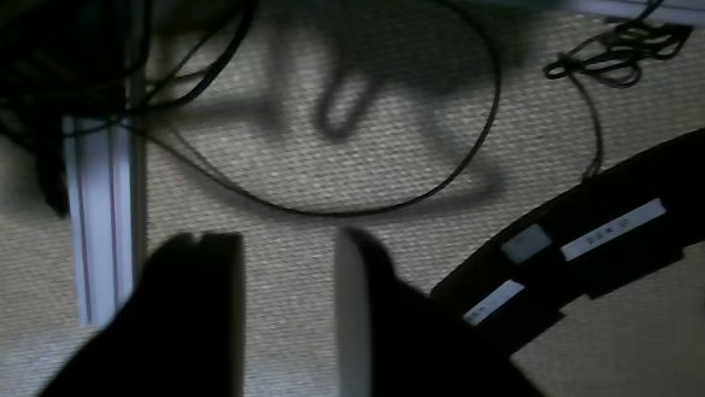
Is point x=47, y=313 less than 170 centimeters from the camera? Yep.
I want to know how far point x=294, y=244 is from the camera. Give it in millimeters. 756
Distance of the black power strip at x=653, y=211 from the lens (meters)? 0.646
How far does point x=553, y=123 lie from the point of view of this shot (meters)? 0.722
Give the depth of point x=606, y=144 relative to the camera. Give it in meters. 0.726
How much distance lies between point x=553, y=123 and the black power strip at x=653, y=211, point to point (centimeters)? 13.7
